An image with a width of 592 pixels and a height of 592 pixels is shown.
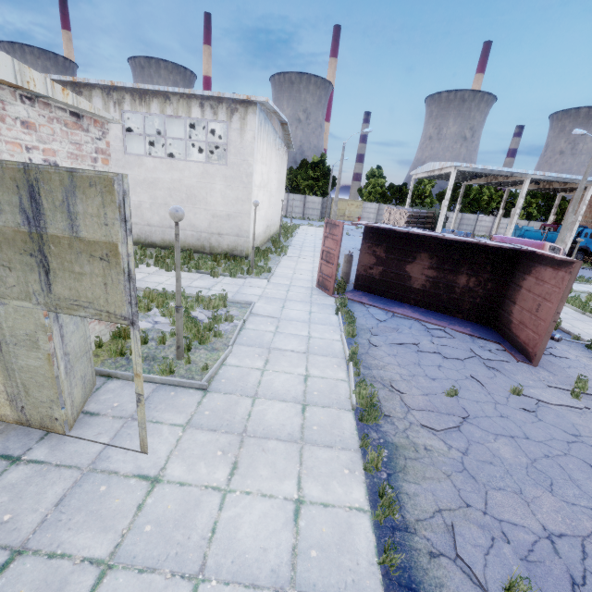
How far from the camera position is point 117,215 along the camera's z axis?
3266 mm

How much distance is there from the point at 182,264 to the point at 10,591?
503 inches

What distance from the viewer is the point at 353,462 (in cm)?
476

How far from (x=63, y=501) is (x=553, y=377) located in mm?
10794

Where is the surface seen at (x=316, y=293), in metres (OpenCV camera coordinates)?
(0.89, -0.10, 12.72)

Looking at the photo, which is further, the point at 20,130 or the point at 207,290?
the point at 207,290

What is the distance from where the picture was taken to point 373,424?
5.64 meters

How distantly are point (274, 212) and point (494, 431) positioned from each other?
898 inches

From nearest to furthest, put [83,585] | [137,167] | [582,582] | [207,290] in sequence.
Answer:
[83,585]
[582,582]
[207,290]
[137,167]

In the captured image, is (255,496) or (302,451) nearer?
(255,496)

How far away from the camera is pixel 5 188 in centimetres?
338

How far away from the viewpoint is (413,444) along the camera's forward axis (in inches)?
207

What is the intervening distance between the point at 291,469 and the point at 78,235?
4295 mm

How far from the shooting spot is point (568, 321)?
42.2 ft

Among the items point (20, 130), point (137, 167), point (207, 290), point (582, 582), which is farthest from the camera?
point (137, 167)

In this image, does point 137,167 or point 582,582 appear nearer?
point 582,582

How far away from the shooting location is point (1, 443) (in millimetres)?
4406

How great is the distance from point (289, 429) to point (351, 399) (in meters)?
1.51

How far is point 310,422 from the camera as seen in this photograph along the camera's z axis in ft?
18.1

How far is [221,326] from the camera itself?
8789 mm

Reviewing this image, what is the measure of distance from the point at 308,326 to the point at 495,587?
22.5ft

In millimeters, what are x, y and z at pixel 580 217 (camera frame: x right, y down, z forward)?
(28002, -7695, 29141)

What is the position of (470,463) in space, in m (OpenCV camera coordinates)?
(2.94, 2.83, 4.99)
